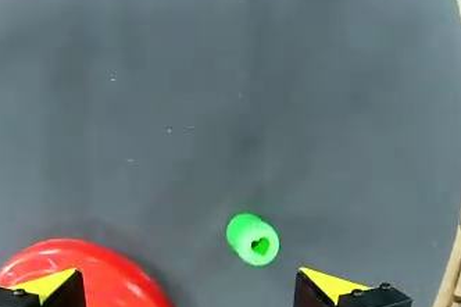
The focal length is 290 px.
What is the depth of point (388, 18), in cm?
22.2
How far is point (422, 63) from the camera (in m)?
0.22
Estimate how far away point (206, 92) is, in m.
0.22
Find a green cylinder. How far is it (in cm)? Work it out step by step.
Pixel: (252, 236)
Edge pixels: (237, 254), (268, 224)
Apparent size = √((268 - 237)² + (254 - 224)²) = 43 px
Physical size ≈ 2.4 cm
Depth = focal length · physical size / apparent size = 290 · 2.4 / 43 = 16.2 cm
